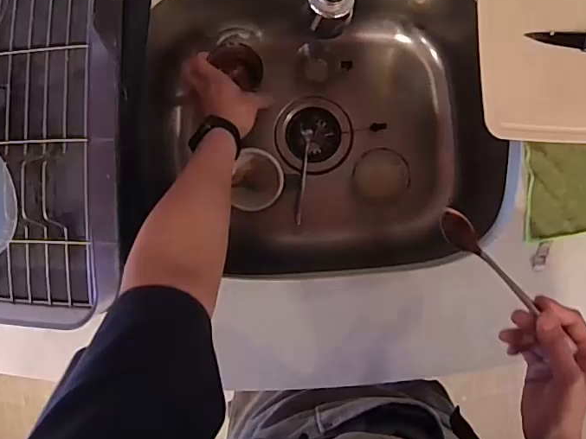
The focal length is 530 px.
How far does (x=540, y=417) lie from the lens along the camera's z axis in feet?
1.375

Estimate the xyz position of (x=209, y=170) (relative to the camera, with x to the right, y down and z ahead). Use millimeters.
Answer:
(-85, -50, 539)

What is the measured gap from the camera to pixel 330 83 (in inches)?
31.57

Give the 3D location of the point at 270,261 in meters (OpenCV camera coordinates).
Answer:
(-0.037, 0.073, 0.906)

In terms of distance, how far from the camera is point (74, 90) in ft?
1.755

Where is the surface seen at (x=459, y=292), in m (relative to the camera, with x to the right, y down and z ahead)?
(0.194, 0.091, 0.605)

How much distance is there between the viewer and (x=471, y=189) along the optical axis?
0.759 metres

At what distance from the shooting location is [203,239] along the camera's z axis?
0.476 meters

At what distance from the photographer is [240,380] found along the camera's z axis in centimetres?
58.1

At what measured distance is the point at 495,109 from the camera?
0.562 metres

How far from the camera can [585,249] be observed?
576 millimetres

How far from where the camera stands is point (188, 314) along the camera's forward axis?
1.251ft
